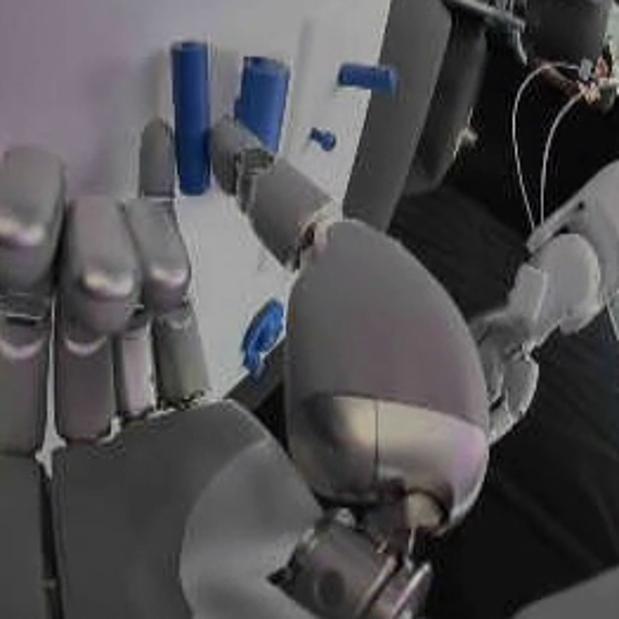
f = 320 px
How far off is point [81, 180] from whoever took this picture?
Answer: Point [81, 180] is at a depth of 10.4 centimeters.
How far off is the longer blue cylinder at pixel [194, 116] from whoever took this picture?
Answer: The longer blue cylinder at pixel [194, 116] is at a depth of 10.7 centimeters.
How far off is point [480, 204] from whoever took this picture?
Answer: Point [480, 204] is at a depth of 296.0 centimeters.
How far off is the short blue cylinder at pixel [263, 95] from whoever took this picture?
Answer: The short blue cylinder at pixel [263, 95] is at a depth of 13.6 centimeters.
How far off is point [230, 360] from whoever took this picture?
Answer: Point [230, 360] is at a depth of 33.2 centimeters.
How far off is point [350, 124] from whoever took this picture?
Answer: Point [350, 124] is at a depth of 30.5 centimeters.
